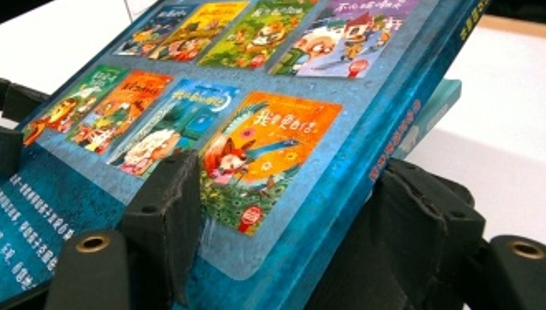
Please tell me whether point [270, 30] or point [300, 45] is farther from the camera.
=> Point [270, 30]
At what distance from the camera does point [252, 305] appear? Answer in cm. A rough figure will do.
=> About 7 cm
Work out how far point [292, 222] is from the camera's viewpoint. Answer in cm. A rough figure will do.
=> About 8 cm
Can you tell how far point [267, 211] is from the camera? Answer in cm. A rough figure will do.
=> About 9 cm
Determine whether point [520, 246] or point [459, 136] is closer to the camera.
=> Point [520, 246]
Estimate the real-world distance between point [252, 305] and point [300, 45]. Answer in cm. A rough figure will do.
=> About 10 cm
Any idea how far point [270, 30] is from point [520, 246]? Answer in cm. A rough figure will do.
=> About 13 cm
